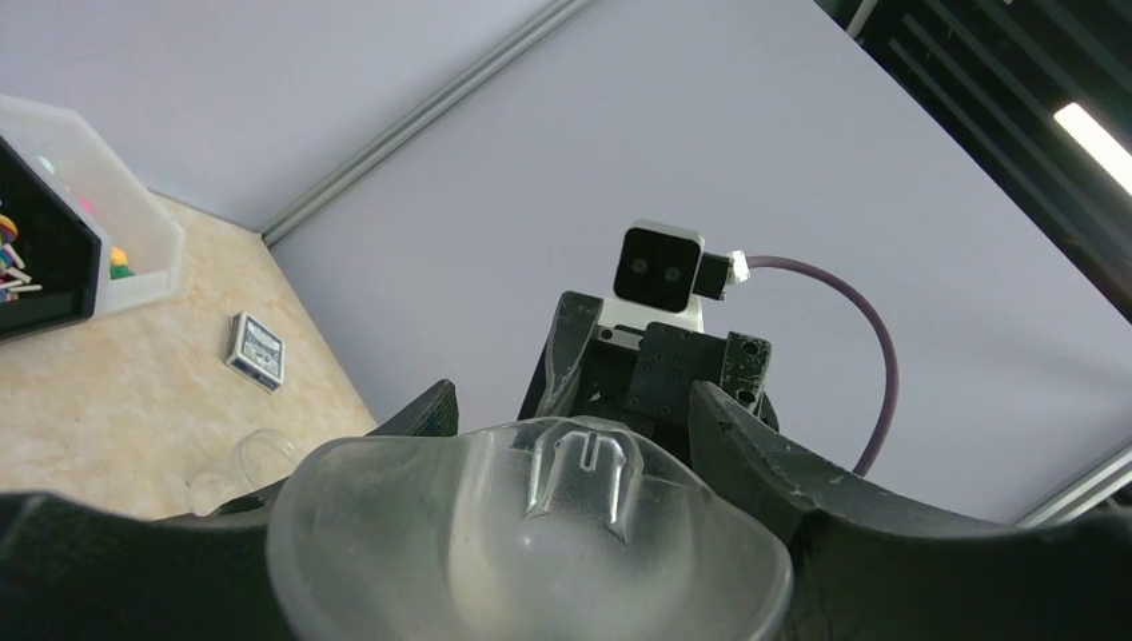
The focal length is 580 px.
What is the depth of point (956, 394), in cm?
79.7
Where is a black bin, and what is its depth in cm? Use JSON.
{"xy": [56, 243], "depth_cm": 44.0}
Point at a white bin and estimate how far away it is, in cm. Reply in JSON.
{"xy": [48, 132], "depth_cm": 51.8}
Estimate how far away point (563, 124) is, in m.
0.92
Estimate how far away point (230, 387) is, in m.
0.61
